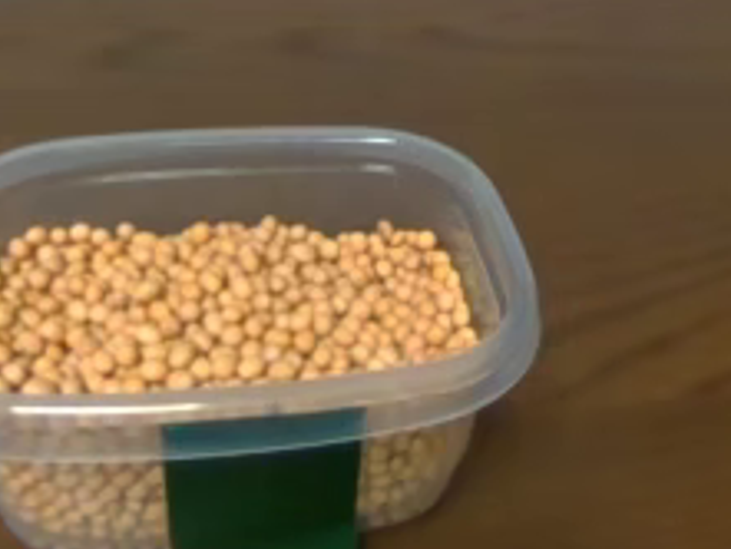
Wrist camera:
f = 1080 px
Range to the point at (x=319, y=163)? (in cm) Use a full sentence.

The point at (x=319, y=163) has a depth from the camera of 33cm.

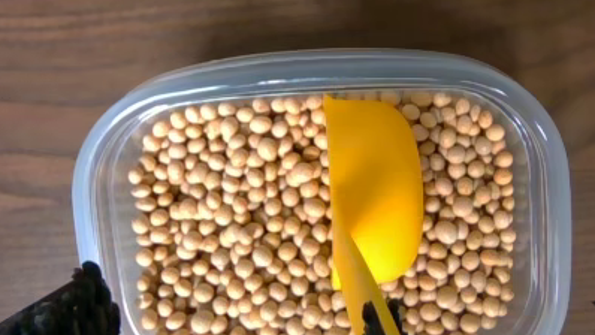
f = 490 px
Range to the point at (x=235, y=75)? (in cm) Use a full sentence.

The point at (x=235, y=75) has a depth from the camera of 15cm.

